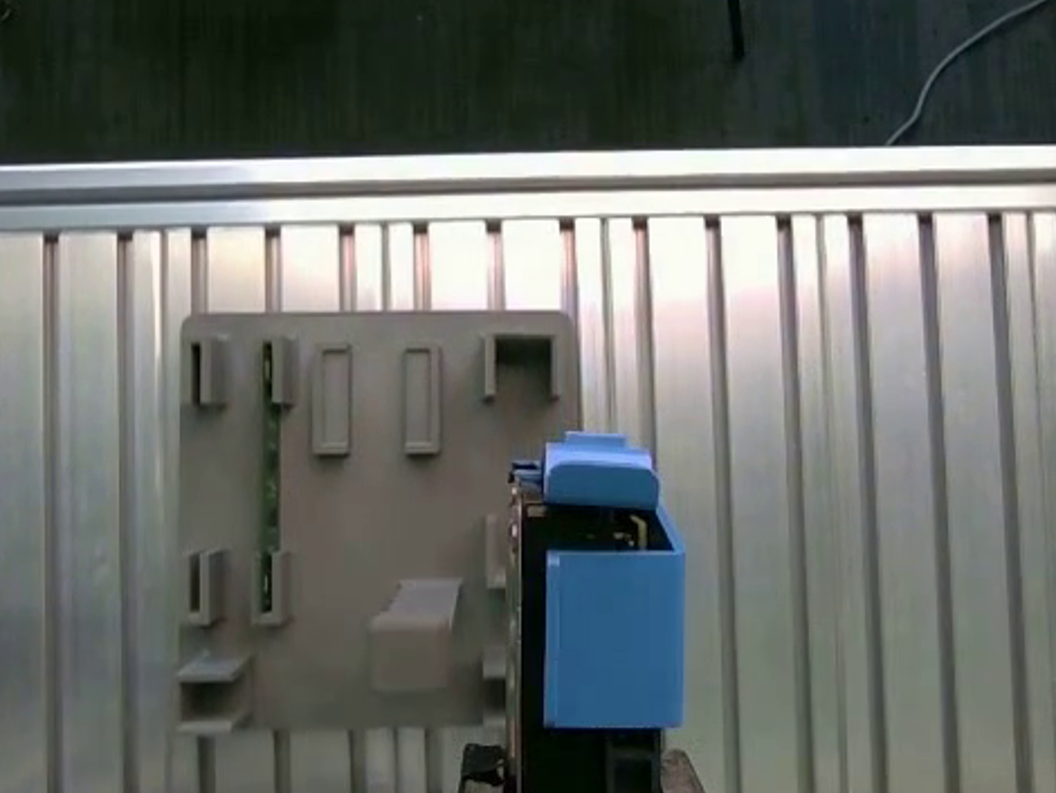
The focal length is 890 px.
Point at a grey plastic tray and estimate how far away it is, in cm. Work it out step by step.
Pixel: (340, 578)
Endpoints: (378, 315), (378, 724)
Apparent size = 724 - 315 = 409 px
Actual size ≈ 21.2 cm
Depth = focal length × actual size / apparent size = 890 × 21.2 / 409 = 46.1 cm
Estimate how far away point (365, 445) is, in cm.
46.0
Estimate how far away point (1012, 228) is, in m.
0.489
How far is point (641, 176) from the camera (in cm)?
48.1
